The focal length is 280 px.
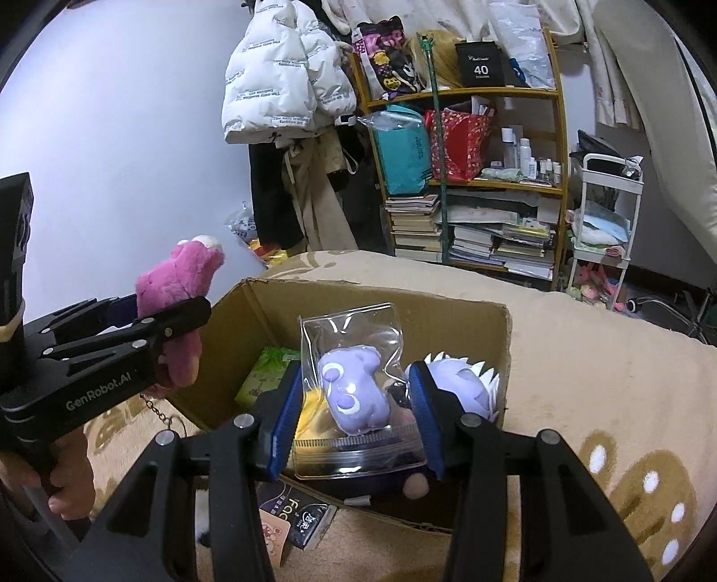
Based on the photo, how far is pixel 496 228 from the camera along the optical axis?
88.9 centimetres

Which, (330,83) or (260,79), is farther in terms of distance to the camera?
(330,83)

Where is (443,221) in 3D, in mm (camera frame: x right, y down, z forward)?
(285, -249, 857)

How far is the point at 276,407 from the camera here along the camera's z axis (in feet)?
0.296

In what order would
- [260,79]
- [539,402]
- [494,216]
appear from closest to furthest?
[539,402], [260,79], [494,216]

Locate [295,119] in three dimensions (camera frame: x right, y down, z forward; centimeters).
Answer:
(-18.2, -53.0, 68.9)

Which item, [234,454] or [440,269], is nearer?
[234,454]

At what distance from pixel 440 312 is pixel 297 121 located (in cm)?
77.3

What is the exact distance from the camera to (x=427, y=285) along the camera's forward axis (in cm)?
40.4

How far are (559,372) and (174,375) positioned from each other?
338 millimetres

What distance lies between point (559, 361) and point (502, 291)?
0.467 feet

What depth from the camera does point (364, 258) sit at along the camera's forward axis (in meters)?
0.510

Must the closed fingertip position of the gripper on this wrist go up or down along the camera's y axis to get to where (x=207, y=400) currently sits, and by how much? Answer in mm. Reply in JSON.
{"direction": "down", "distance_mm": 64}

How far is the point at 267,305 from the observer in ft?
0.924

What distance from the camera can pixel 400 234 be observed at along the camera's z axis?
1082 mm

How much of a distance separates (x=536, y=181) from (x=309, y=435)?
38.79 inches

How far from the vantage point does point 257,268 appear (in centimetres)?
131.4

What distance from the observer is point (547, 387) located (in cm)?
21.8

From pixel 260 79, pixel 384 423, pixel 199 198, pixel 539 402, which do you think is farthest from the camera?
pixel 199 198

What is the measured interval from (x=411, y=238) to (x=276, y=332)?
2.848 feet

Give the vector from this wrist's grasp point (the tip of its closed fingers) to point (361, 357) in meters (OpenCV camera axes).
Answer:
(0.001, -0.010, -0.011)

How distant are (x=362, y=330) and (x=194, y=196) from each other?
3.892 feet

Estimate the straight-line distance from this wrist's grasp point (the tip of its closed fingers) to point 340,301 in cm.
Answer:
10.8

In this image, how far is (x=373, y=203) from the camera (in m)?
1.155

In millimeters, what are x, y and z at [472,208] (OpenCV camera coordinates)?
(423, -326, 914)

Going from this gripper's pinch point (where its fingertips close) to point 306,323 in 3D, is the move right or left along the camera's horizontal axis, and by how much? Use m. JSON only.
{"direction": "left", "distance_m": 0.025}

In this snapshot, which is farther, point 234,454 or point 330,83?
point 330,83
